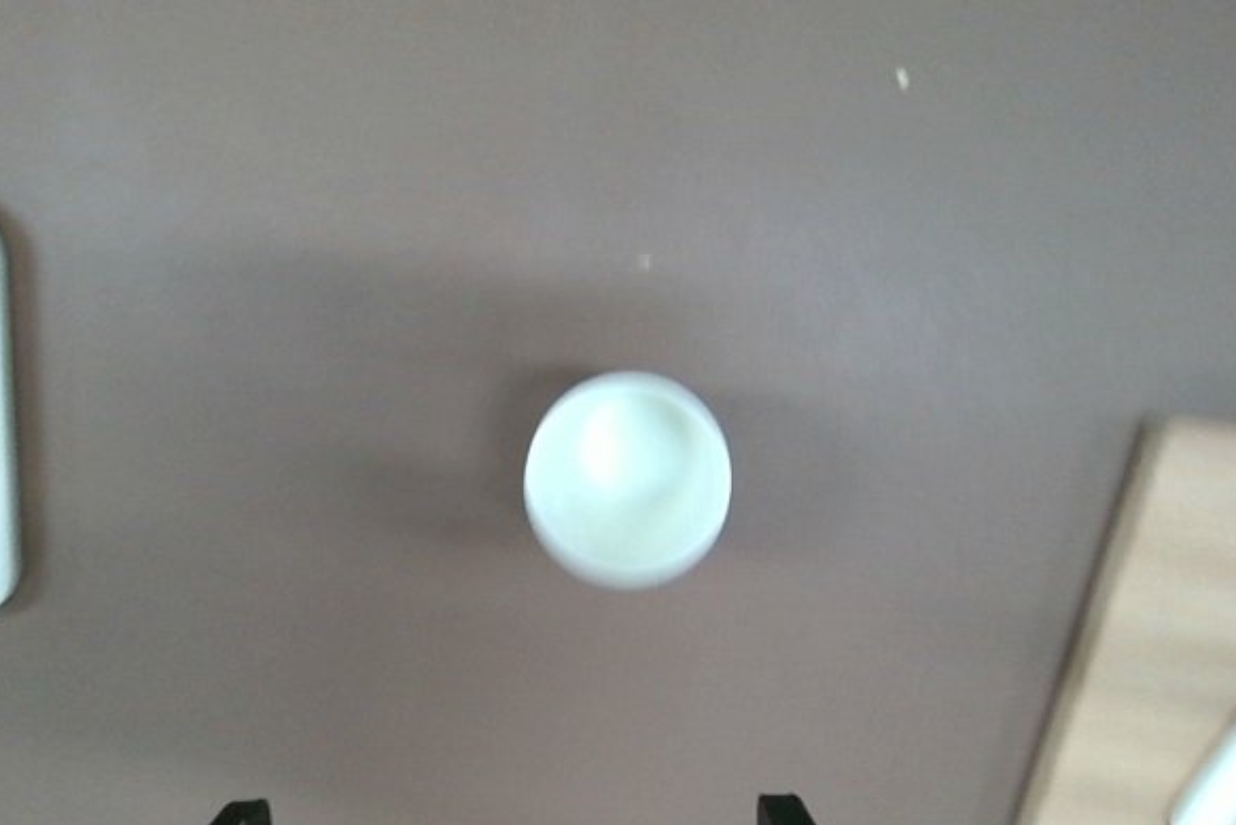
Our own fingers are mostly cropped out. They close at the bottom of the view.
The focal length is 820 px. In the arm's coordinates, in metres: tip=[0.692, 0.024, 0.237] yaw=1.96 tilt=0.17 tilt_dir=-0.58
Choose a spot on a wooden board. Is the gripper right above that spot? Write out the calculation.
Wooden board: at (1150, 698)
Spot straight below the gripper: (611, 533)
Gap right in the picture ≈ 0.244 m
Gap up in the picture ≈ -0.069 m
Picture right, in the arm's axes = (cos(yaw), sin(yaw)) = (cos(1.96), sin(1.96)) = (-0.379, 0.925)
Picture up, in the arm's axes = (-sin(yaw), cos(yaw)) = (-0.925, -0.379)
Move = gap right × picture right + gap up × picture up = 0.244 × (-0.379, 0.925) + (-0.069) × (-0.925, -0.379) = (-0.029, 0.252) m
Goal = tip + move = (0.692, 0.024) + (-0.029, 0.252) = (0.663, 0.276) m
Length of the move = √((-0.029)² + 0.252²) = 0.254 m
Lined up (within 0.02 m)? 0.254 ≥ 0.02, so no
